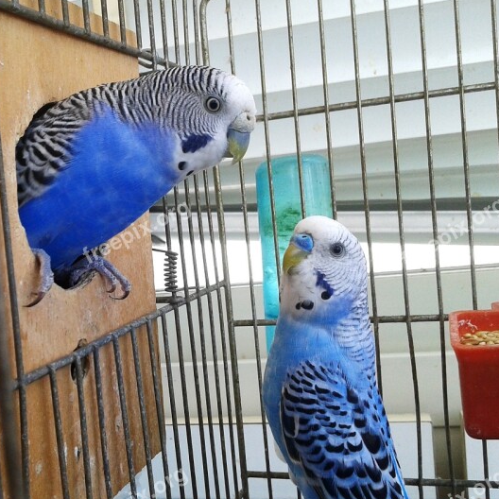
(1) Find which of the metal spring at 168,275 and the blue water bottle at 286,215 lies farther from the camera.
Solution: blue water bottle
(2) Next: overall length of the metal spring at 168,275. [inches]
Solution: 0.8
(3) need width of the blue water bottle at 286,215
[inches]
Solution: 1.3
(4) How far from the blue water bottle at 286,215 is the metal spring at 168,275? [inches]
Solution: 3.7
